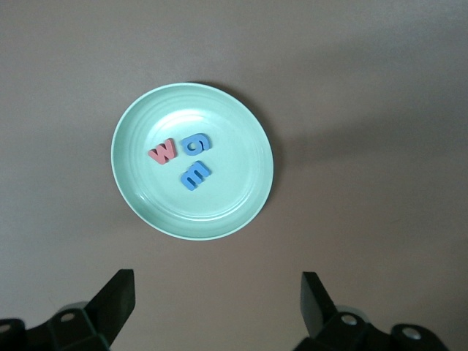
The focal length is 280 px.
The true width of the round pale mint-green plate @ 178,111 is 7.8 inches.
